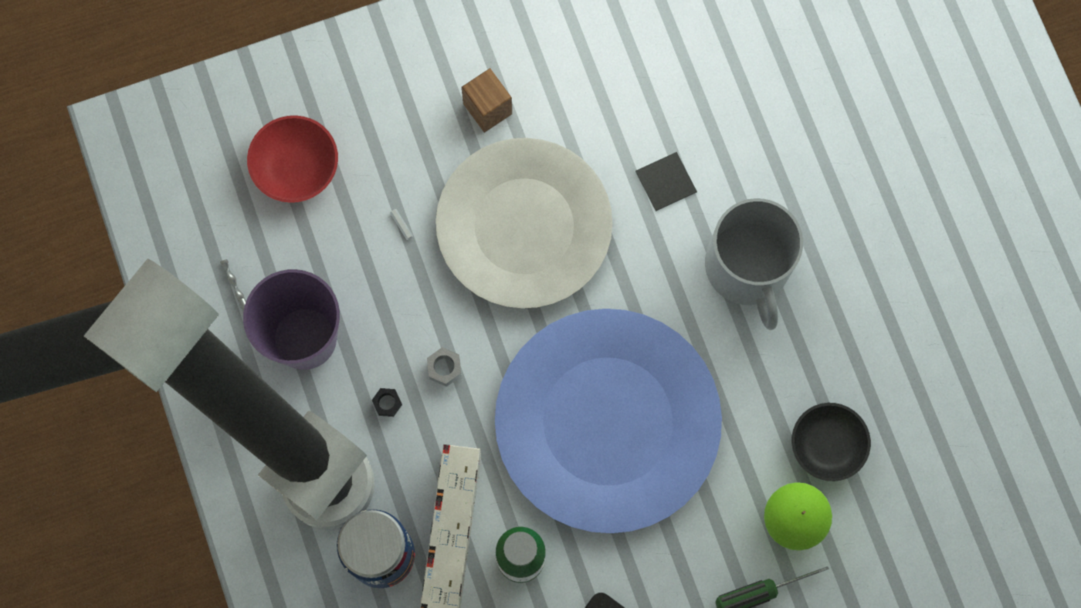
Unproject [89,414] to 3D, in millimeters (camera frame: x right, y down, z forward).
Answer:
(-636, 156, 2526)

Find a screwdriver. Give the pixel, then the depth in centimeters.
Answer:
(756, 592), 171.2 centimeters

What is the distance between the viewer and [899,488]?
1.755 metres

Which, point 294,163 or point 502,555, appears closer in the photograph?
point 502,555

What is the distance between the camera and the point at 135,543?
2487mm

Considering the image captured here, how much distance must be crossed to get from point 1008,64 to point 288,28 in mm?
1187

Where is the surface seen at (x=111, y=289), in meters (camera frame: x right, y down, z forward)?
(-0.615, -0.020, 2.566)

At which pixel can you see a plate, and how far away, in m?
[523,222], 1.808 m

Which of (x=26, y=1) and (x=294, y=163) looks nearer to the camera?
(x=294, y=163)

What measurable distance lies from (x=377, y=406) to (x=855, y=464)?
47.1cm

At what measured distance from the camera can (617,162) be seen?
5.994 feet

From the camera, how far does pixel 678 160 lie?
1825mm

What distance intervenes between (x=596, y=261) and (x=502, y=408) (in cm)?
17.5

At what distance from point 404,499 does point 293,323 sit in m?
0.208

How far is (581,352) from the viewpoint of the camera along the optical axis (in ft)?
5.826

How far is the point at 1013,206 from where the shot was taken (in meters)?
1.820

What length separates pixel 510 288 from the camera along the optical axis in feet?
5.854

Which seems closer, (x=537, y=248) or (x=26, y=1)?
(x=537, y=248)

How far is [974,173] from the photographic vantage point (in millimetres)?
1827
